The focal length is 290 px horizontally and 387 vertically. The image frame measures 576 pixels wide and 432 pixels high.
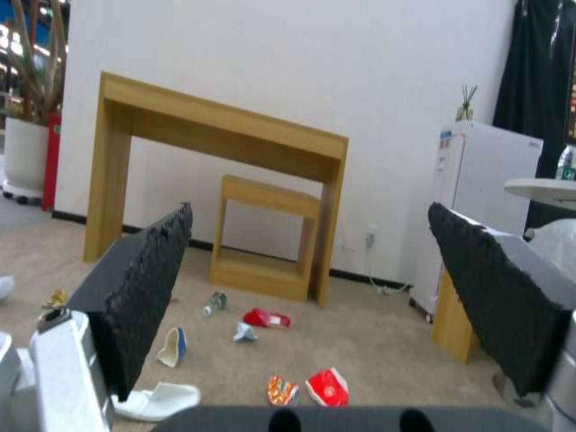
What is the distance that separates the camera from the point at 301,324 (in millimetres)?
1406

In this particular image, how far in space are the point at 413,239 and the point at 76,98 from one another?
2592 millimetres

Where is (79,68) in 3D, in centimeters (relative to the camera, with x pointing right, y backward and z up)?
(-141.1, -194.7, 74.0)

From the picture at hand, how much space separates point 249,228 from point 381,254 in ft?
3.463

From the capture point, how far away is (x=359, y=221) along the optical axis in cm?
226.1

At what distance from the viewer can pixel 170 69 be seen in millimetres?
2016

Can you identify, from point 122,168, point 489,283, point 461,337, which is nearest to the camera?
point 489,283

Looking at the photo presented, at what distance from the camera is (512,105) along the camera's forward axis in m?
2.288

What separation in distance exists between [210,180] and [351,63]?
4.055 ft

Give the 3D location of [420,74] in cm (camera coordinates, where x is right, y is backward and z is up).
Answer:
(102.1, -221.5, 80.5)

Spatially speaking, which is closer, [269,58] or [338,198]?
[338,198]

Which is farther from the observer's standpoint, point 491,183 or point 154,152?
point 154,152

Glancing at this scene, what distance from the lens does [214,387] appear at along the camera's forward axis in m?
0.887

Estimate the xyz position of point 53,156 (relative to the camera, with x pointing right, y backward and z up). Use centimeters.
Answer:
(-171.0, -209.3, 31.4)

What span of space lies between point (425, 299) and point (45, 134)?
281.2cm

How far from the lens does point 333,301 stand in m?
1.789

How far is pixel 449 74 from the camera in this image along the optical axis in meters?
2.240

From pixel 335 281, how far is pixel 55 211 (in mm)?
2012

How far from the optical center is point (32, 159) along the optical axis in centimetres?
209.6

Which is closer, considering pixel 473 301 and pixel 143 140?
pixel 473 301

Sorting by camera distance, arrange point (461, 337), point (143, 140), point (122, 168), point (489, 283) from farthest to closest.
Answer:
point (143, 140) > point (122, 168) > point (461, 337) > point (489, 283)

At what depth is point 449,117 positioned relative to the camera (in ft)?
7.447

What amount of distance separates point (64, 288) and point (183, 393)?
2.545 feet
